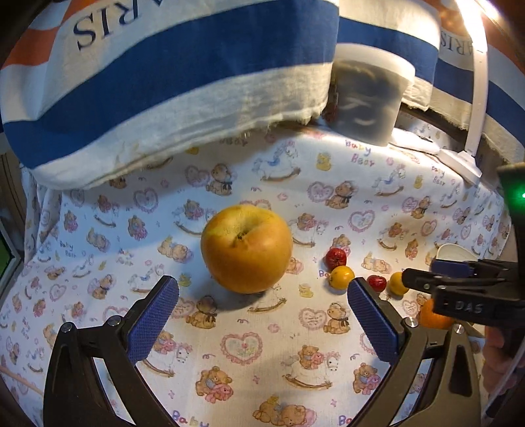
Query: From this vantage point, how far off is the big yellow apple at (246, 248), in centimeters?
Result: Somewhere near 15.2cm.
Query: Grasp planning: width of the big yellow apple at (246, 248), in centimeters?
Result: It's about 7.7cm across.
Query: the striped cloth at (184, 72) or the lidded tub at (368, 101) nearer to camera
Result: It's the striped cloth.
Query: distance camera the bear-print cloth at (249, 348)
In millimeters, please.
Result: 148mm.
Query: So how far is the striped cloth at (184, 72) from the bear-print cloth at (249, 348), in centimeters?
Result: Estimated: 22.5cm.
